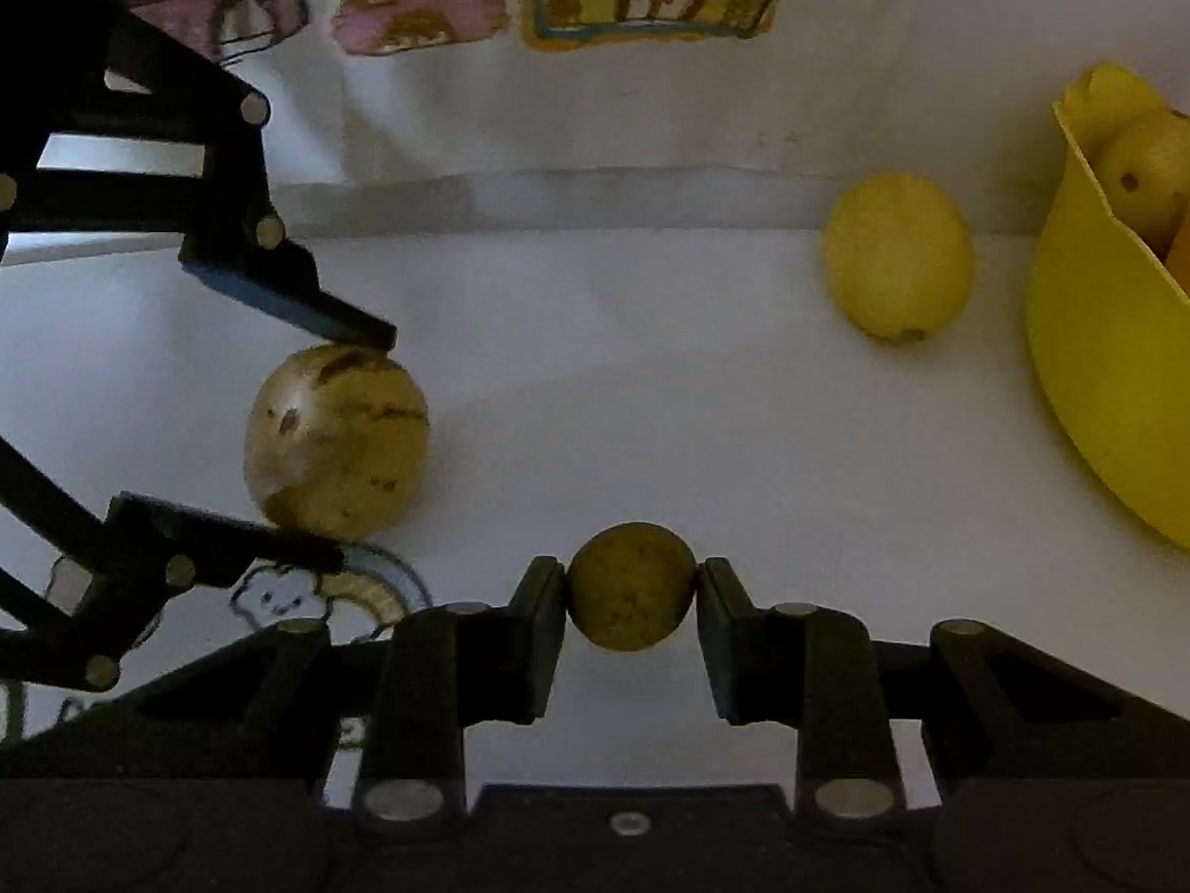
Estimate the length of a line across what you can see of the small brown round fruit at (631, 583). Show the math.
Real span ~ 2.5 cm
Opposite edges: (631, 522), (631, 652)
Span in pixels = 652 - 522 = 130 px
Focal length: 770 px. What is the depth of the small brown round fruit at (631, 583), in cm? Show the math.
Distance = focal length * real span / span in pixels = 770 * 2.5 / 130 = 14.8 cm
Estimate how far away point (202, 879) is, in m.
0.04
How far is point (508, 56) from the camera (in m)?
0.21
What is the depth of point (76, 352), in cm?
20.8
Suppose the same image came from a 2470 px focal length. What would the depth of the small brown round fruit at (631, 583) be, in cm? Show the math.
Distance = focal length * real span / span in pixels = 2470 * 2.5 / 130 = 47.5 cm
